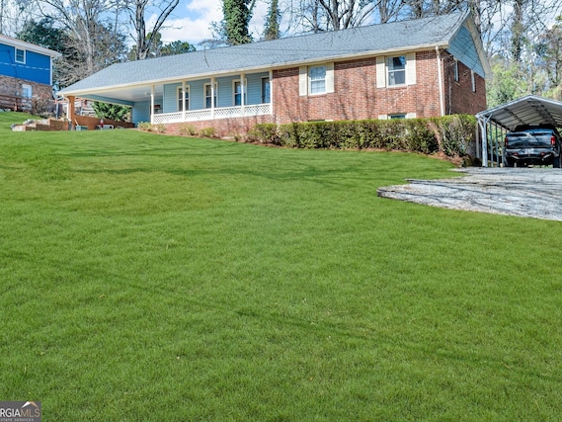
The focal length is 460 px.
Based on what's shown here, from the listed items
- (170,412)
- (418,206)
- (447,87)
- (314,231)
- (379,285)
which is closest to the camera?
(170,412)

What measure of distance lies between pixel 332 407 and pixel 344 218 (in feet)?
14.8

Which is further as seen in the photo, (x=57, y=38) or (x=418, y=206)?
(x=57, y=38)

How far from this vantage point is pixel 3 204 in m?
7.96

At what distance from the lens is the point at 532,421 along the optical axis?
2925mm

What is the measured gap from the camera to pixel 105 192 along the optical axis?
29.4ft

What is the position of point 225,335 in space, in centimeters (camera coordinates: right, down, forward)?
(-48, 108, 404)

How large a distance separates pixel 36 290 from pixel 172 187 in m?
4.82

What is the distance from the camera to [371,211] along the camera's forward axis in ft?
25.8

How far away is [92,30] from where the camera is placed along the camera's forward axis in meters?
42.4

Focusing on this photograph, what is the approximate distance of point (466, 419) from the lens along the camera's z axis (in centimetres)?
295

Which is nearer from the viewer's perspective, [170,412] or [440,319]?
[170,412]

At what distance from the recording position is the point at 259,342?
3913 millimetres

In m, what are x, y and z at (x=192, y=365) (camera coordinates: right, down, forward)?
(-0.69, 1.19, 3.61)

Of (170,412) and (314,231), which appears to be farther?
(314,231)

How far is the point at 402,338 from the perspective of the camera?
13.0ft

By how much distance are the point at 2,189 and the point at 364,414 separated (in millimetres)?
8460

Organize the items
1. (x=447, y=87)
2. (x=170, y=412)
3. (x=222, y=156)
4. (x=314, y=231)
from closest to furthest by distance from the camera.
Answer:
(x=170, y=412) < (x=314, y=231) < (x=222, y=156) < (x=447, y=87)

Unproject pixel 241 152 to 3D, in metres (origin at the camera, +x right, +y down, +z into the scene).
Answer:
(-1.30, -1.92, 15.29)

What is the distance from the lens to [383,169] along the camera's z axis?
12448mm

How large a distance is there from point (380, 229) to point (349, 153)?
351 inches

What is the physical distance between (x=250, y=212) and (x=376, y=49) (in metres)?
14.7

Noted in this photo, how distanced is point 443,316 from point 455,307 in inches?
9.5
